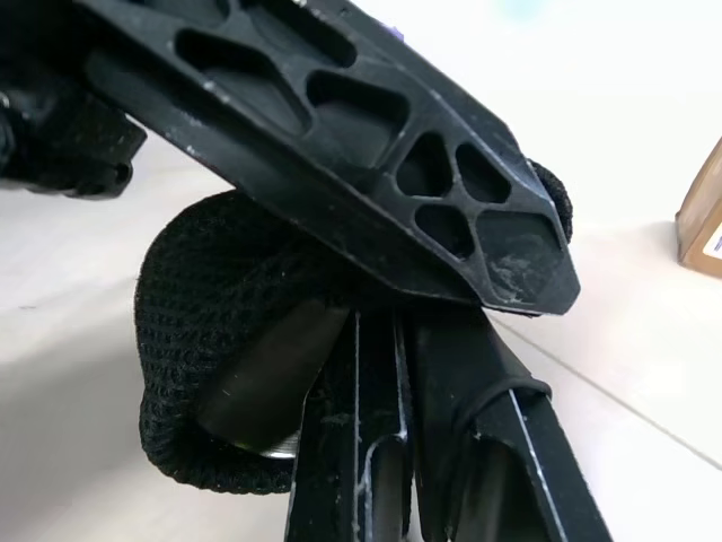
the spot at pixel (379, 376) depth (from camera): 6.1 cm
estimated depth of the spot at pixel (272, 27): 6.1 cm
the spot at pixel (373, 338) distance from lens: 6.7 cm
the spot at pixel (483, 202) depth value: 6.4 cm
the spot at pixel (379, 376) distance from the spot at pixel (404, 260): 1.6 cm
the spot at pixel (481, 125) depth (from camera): 6.3 cm
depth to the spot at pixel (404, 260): 6.1 cm
